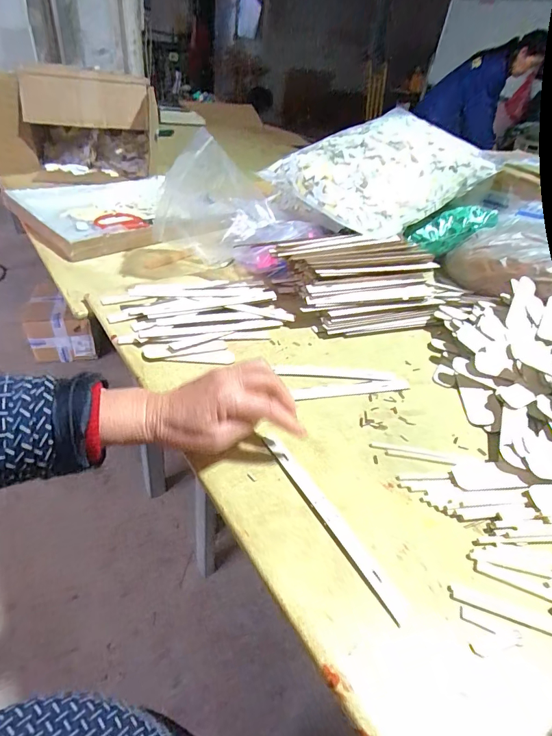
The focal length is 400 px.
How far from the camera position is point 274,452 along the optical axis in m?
0.399

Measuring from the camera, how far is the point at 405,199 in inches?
25.72

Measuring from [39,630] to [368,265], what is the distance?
1.004 m

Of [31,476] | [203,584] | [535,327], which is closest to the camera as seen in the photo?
[31,476]

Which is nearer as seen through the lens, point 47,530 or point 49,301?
point 47,530

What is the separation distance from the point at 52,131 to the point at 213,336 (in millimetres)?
890

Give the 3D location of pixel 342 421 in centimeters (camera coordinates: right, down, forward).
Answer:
(7.4, 5.9, 44.5)

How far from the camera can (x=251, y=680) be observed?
83.4 centimetres

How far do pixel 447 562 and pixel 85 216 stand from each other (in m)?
0.866

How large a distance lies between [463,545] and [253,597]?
29.52 inches

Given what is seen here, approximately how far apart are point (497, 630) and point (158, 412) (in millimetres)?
312

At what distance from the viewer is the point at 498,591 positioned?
1.040 ft

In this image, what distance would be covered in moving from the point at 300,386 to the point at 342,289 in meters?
0.181

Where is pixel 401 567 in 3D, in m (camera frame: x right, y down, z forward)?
(0.103, 0.163, 0.325)

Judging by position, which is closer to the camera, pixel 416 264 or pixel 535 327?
pixel 535 327

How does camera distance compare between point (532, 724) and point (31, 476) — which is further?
point (31, 476)

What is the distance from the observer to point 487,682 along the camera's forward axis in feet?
0.883

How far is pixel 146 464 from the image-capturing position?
3.884ft

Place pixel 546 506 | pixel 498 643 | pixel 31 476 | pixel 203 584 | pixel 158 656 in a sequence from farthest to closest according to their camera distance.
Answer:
1. pixel 203 584
2. pixel 158 656
3. pixel 546 506
4. pixel 31 476
5. pixel 498 643

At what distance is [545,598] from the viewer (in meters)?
0.316

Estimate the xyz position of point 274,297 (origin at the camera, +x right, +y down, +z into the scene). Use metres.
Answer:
(-0.002, -0.110, 0.615)

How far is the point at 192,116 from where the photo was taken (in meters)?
1.633

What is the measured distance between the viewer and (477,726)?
0.821ft
